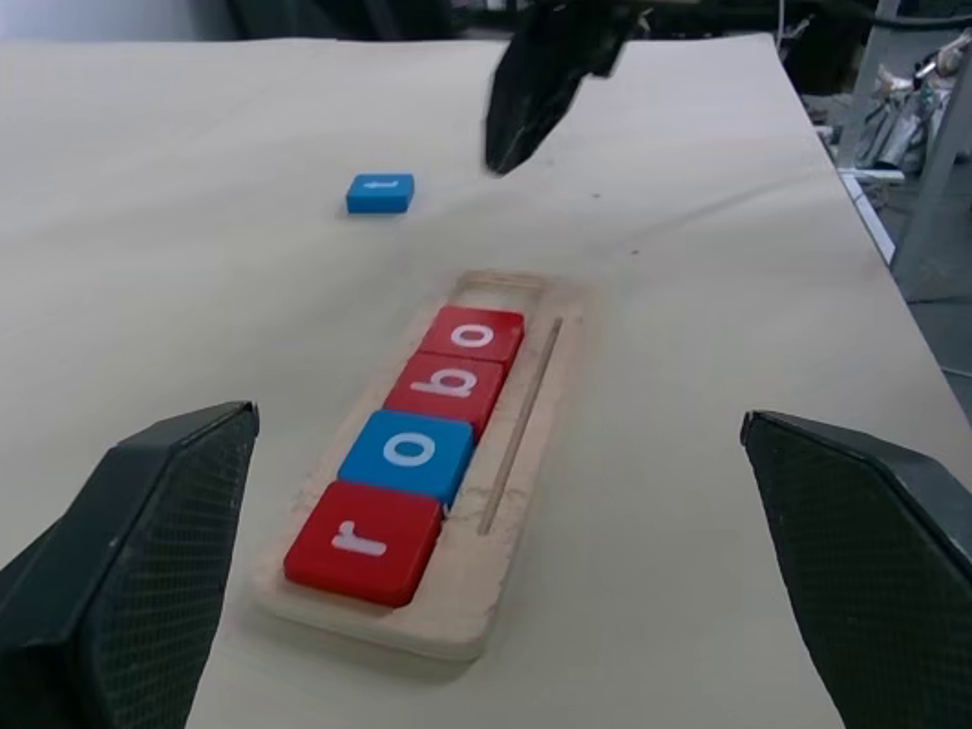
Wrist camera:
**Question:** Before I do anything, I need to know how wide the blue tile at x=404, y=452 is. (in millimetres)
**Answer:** 29

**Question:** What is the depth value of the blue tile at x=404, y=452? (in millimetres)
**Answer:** 183

